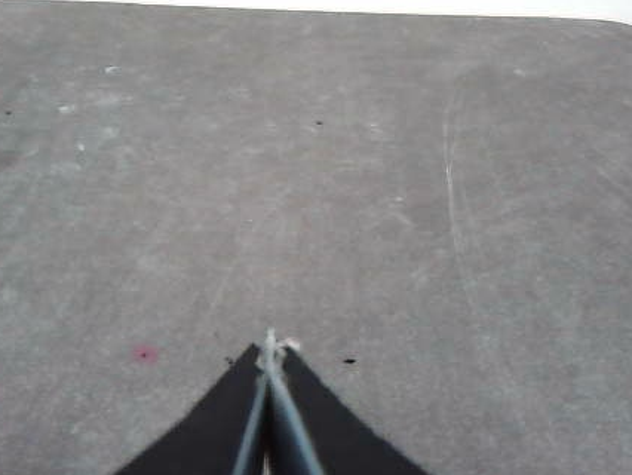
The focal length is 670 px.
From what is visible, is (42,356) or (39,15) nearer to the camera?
(42,356)

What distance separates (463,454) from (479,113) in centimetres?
32.3

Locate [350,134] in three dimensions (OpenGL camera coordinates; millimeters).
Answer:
(25, 73, -477)

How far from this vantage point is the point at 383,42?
649 mm

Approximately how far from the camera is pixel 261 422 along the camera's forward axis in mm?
111

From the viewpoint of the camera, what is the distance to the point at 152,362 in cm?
28.1

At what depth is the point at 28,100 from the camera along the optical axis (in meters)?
0.483

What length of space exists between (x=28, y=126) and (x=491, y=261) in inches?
12.44

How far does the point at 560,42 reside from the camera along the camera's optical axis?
67.8cm

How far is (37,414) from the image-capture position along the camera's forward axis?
0.254 metres

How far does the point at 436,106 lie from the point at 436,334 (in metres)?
0.265

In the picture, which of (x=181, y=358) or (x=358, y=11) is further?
(x=358, y=11)

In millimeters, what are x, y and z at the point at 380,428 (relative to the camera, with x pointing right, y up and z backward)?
(25, -74, -264)

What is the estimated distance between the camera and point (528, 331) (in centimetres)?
31.8

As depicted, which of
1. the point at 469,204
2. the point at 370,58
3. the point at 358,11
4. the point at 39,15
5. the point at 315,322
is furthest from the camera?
the point at 358,11

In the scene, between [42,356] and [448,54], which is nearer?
[42,356]

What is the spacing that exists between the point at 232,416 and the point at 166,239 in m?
0.268

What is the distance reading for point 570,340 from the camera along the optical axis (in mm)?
315

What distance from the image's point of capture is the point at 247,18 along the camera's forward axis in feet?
2.234

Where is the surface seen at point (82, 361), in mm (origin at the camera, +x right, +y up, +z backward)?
(-98, -52, -278)

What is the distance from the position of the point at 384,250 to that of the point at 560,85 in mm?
309

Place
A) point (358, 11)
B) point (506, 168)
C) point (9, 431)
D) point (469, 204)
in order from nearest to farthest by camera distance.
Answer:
point (9, 431) → point (469, 204) → point (506, 168) → point (358, 11)

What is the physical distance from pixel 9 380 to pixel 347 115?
317 millimetres
